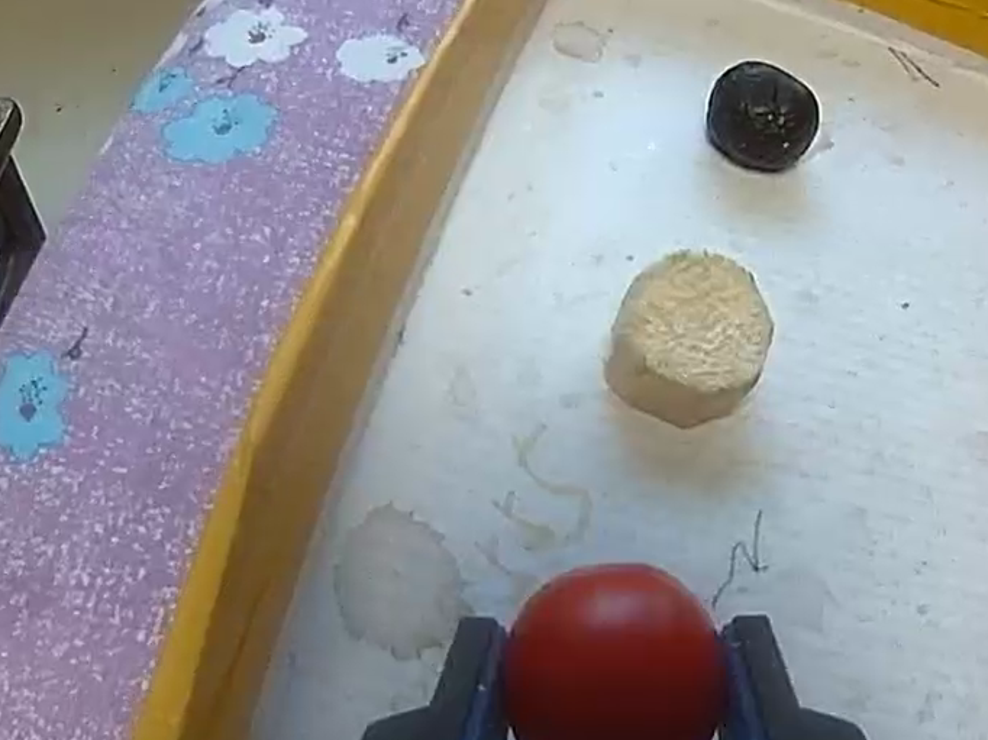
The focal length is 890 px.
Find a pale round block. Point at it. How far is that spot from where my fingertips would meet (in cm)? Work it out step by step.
Where the fingertips would meet: pixel (605, 643), depth ≈ 13.1 cm
Pale round block: pixel (690, 346), depth ≈ 15.7 cm
Forward = object depth - fingertip depth = 15.7 - 13.1 = 2.6 cm
Right of the fingertips ≈ 1.5 cm
Down from the fingertips ≈ -4.6 cm
Straight-line distance = sqrt(forward^2 + right^2 + down^2) = sqrt(2.6^2 + 1.5^2 + (-4.6)^2) = 5.5 cm
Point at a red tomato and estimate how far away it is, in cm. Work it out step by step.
Location: (617, 666)
Edge pixels: (504, 687), (723, 687)
Size in pixels = 723 - 504 = 219 px
Physical size ≈ 2.8 cm
Depth = focal length * physical size / size in pixels = 890 * 2.8 / 219 = 11.4 cm
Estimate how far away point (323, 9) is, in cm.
19.8
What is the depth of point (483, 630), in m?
0.11
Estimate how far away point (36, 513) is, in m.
0.13
